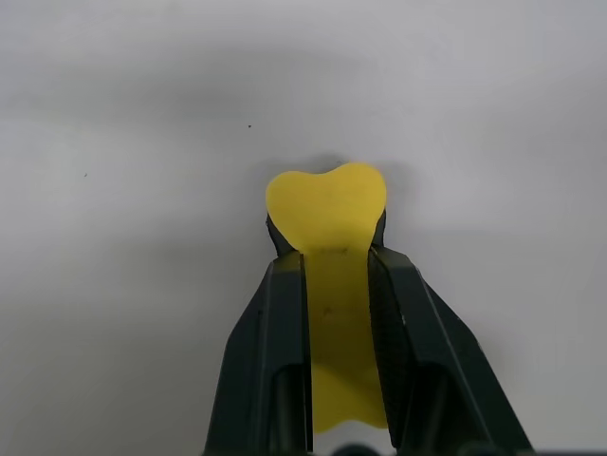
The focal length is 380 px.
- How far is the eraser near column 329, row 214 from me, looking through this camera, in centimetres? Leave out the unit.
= 9.5
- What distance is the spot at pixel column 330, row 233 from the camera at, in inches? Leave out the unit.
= 3.7
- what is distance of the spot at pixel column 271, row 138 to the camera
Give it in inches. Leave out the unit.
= 4.9
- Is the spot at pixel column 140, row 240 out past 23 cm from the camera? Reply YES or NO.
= NO.
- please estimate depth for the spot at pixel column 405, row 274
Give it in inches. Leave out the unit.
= 3.0
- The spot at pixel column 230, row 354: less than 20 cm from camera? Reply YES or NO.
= YES.
